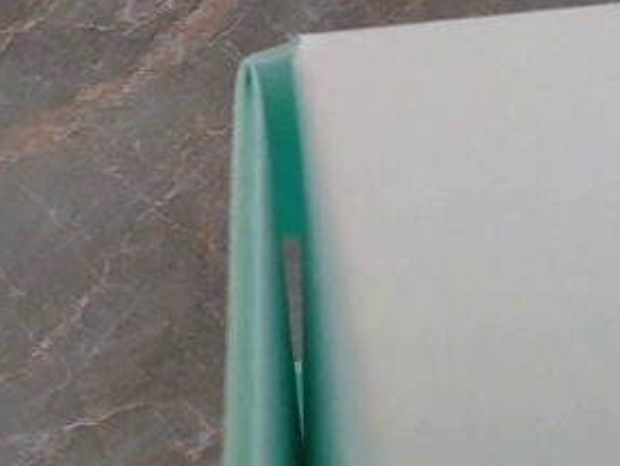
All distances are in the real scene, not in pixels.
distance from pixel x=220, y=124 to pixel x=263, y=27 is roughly 33 millimeters
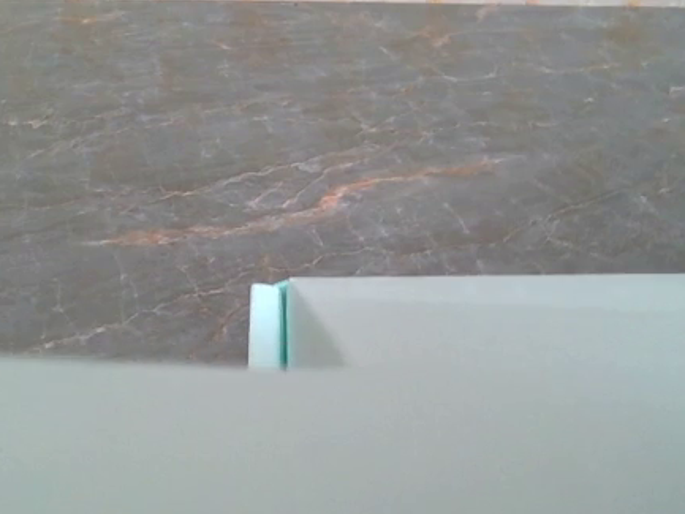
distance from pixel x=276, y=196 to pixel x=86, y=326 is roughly 97 millimeters
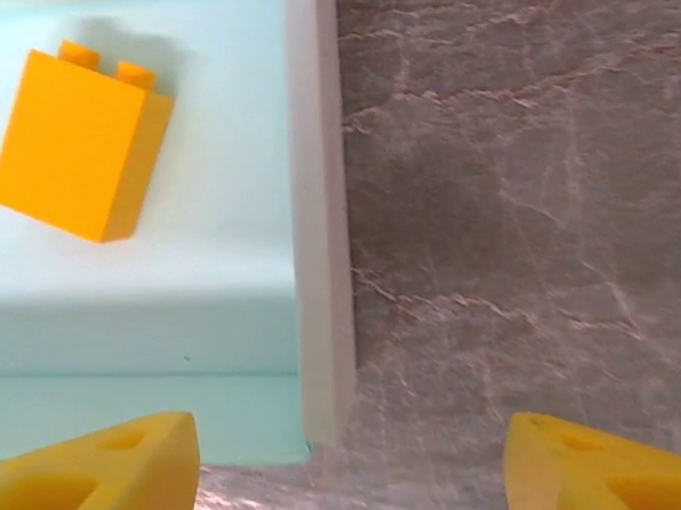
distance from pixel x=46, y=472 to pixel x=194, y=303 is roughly 80 millimeters
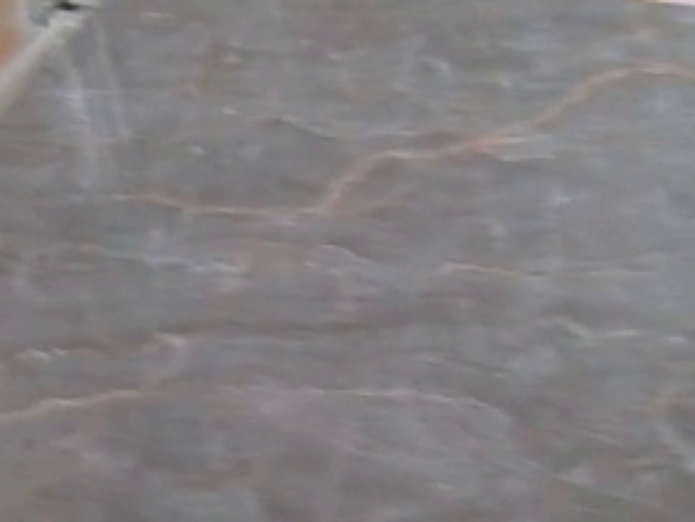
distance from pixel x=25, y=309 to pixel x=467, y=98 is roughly 188 millimeters
